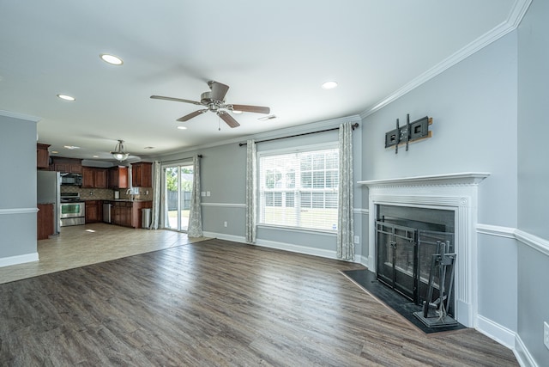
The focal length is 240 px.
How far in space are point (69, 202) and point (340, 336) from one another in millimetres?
10433

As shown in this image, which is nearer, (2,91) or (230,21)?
(230,21)

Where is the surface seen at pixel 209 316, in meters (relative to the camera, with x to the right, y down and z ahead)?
(-0.66, 1.36, 2.41)

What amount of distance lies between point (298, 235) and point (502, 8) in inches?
163

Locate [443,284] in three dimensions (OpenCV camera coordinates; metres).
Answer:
(1.67, 1.00, 2.33)

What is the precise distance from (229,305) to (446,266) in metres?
2.31

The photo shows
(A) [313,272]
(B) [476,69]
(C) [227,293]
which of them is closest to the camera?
(B) [476,69]

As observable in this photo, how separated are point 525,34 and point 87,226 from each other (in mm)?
11381

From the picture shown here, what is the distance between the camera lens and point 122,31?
193 centimetres

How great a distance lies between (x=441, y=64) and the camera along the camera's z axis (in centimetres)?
246

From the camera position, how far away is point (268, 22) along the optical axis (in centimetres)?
185

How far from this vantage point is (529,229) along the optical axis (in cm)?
167

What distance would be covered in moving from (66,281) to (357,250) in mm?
4485

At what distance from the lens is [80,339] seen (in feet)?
6.64

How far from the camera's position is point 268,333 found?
214cm

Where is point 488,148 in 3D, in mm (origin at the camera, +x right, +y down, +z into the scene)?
(1897, -312, 2094)

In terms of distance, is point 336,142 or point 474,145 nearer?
point 474,145

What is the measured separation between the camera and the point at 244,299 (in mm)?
2797

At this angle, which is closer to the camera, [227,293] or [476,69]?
[476,69]

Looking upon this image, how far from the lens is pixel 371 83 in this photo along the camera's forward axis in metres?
2.96

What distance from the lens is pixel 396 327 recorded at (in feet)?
7.30

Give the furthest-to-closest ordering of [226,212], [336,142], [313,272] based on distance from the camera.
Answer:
[226,212], [336,142], [313,272]

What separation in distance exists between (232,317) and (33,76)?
3486 millimetres
